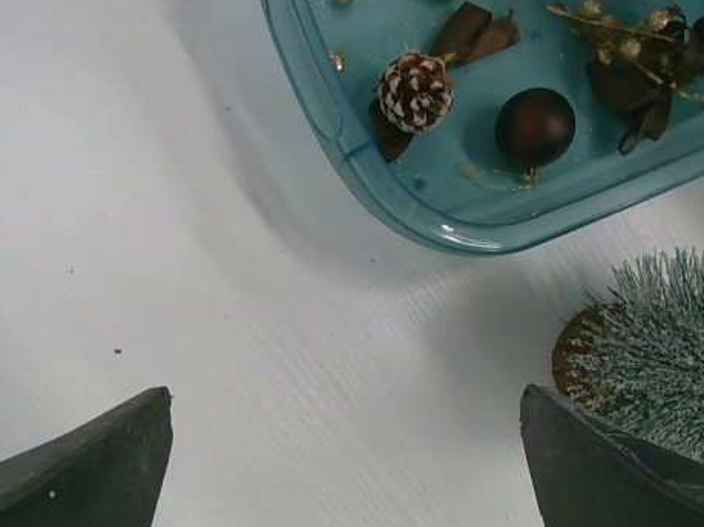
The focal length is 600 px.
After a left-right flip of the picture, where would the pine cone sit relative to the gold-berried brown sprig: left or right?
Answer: Right
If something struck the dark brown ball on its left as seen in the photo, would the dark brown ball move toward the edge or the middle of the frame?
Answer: The edge
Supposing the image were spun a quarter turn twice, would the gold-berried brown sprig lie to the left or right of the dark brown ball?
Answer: Left
